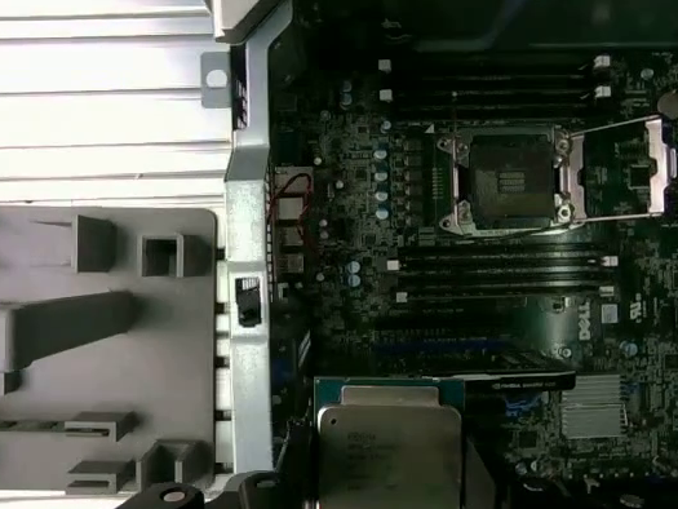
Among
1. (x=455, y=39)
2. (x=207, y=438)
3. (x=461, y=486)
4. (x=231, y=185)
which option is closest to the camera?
(x=461, y=486)

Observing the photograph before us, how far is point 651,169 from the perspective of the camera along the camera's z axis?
1.002ft

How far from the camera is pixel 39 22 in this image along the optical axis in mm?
386

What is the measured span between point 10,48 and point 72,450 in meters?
0.300

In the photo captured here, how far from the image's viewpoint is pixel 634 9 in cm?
29.8

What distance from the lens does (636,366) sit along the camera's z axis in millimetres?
351

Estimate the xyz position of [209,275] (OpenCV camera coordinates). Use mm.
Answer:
(-94, 16, 376)

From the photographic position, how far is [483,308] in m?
0.354

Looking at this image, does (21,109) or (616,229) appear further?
(21,109)

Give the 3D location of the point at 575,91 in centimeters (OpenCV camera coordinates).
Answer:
(16.5, -11.4, 35.2)

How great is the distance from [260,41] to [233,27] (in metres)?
0.015

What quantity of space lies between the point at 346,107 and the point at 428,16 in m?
0.081

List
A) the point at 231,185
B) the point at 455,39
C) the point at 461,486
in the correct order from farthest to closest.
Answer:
1. the point at 455,39
2. the point at 231,185
3. the point at 461,486

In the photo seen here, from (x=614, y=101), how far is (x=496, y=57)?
88mm

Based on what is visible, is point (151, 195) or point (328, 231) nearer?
point (328, 231)

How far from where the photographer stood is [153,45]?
38.2 centimetres

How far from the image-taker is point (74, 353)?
0.378 m

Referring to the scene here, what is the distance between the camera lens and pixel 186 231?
1.234 feet

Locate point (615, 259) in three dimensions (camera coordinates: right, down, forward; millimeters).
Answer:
(186, 3, 336)

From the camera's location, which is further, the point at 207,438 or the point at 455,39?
the point at 207,438

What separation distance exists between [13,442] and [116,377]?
9.1cm

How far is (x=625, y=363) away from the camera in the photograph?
13.85 inches

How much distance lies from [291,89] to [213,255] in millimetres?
130
